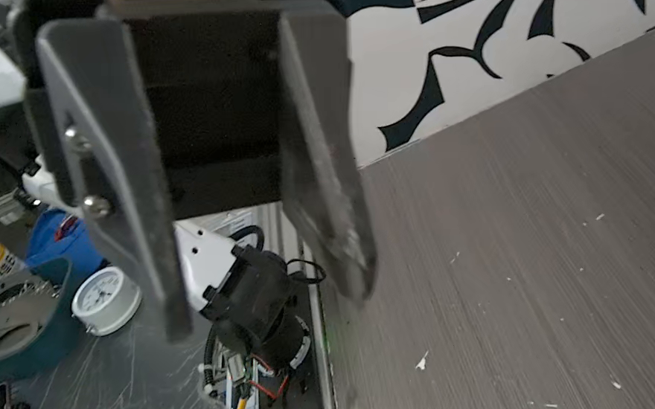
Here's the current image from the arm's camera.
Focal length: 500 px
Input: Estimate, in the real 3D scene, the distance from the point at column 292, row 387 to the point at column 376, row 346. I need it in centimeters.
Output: 10.2cm
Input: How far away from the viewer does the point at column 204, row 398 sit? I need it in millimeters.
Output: 606mm
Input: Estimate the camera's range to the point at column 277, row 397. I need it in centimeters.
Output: 55.2cm
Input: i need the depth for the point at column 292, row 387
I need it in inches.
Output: 22.1in
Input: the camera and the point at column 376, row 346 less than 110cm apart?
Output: yes
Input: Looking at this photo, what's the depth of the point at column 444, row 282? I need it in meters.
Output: 0.568m
